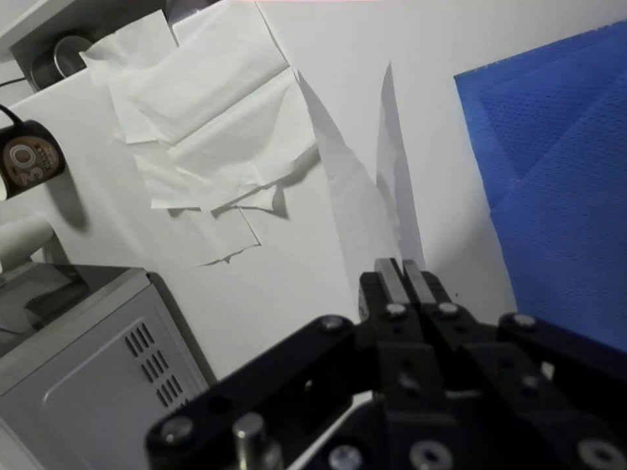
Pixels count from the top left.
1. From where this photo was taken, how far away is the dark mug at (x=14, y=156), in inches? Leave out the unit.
23.1
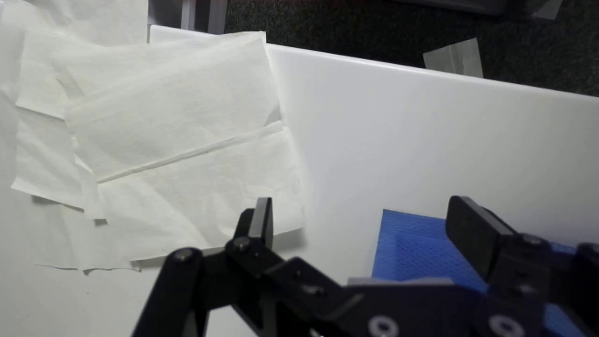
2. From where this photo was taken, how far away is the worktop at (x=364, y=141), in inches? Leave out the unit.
9.6
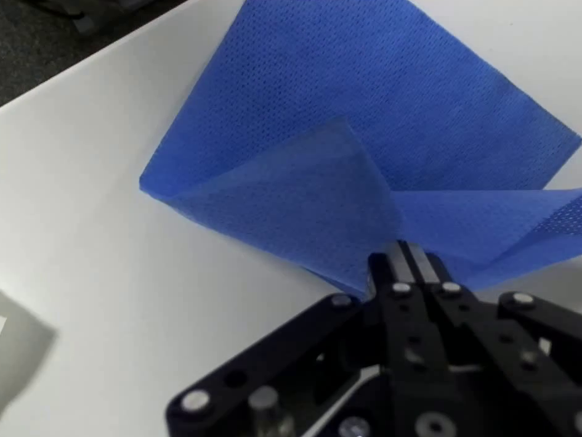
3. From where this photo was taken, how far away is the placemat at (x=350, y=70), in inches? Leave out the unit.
10.9
